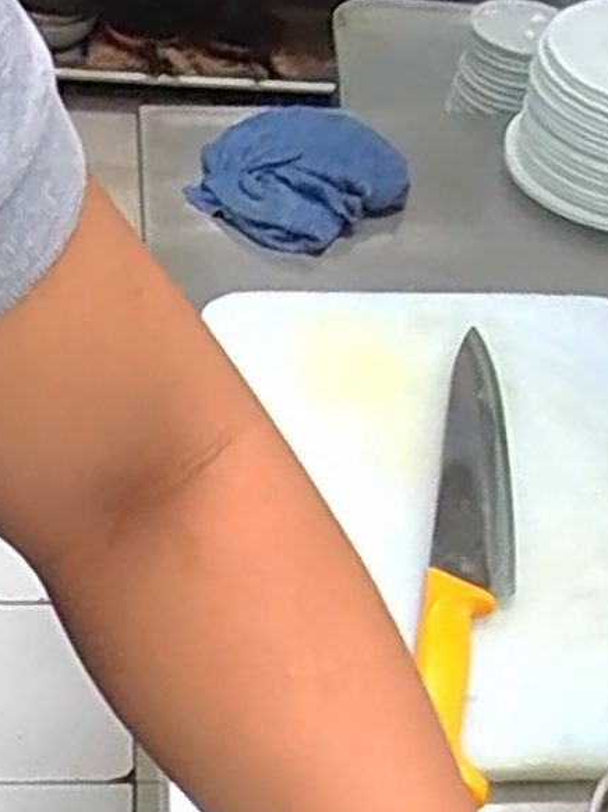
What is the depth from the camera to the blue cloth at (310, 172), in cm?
89.9
